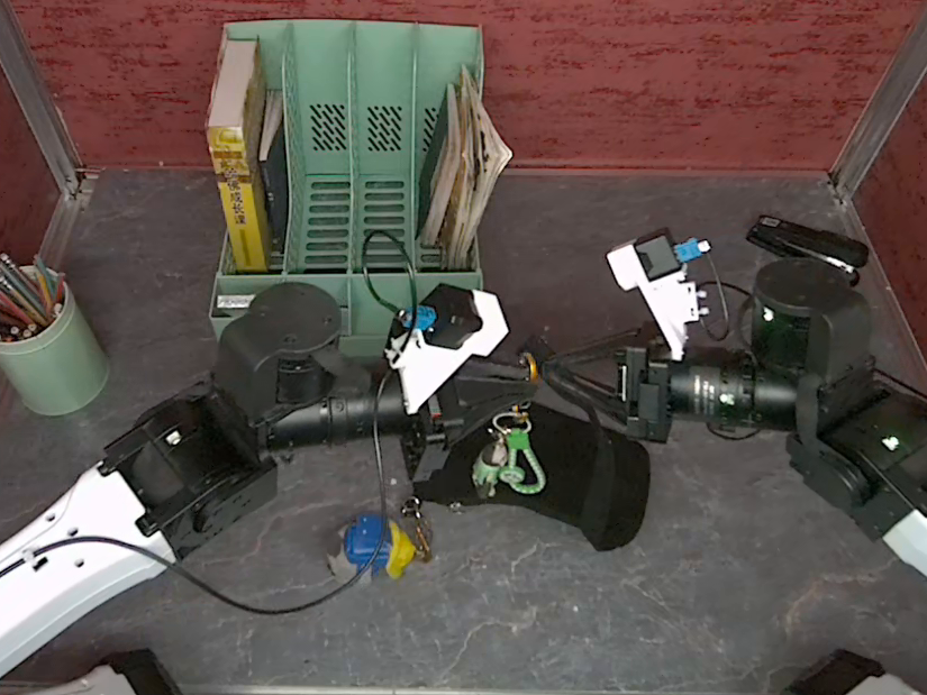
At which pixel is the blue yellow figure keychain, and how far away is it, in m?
(379, 549), 0.826 m
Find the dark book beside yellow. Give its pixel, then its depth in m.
(272, 157), 0.998 m
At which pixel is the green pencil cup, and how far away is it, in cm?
(36, 337), 86.0 cm
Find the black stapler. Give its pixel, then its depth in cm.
(838, 258), 108.8 cm
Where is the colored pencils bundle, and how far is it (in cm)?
(7, 301), 91.0 cm
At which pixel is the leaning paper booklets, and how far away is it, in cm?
(475, 154), 95.3 cm
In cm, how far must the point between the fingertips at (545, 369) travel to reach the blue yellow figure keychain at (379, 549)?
30.8
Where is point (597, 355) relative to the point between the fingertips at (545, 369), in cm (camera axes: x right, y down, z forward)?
3.4, -1.6, -3.2
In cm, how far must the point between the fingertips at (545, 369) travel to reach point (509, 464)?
8.6
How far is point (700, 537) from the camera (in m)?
0.893
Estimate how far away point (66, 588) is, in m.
0.443
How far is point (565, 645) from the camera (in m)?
0.820
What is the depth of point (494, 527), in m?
0.896
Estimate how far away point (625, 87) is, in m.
1.148
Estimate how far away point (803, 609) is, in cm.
84.4
